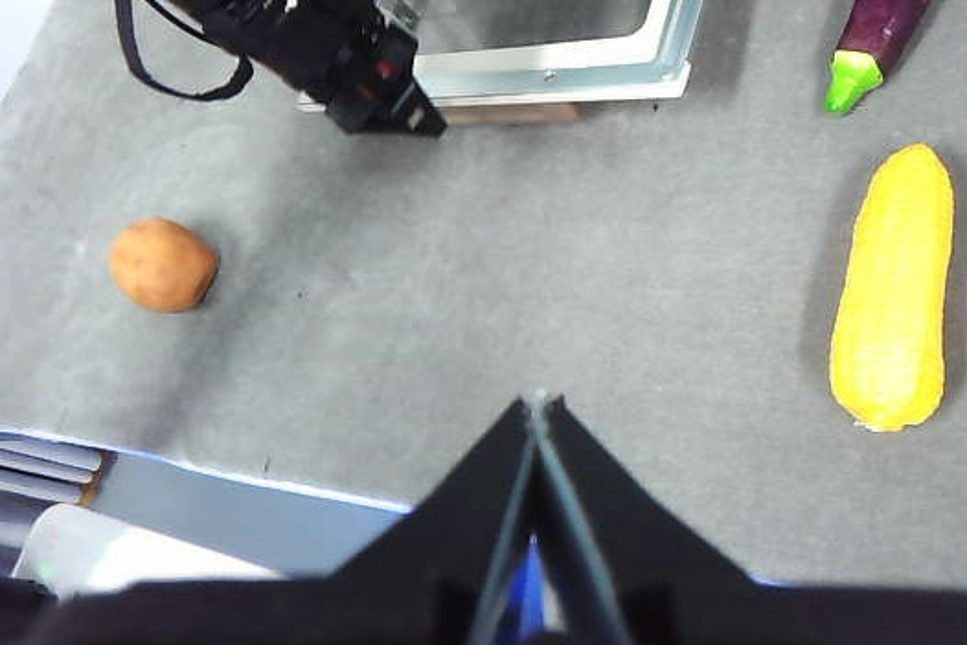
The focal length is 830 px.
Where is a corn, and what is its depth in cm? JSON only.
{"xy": [887, 337], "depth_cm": 34.9}
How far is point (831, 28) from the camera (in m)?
0.472
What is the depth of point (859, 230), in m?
0.386
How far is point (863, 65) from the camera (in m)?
0.427
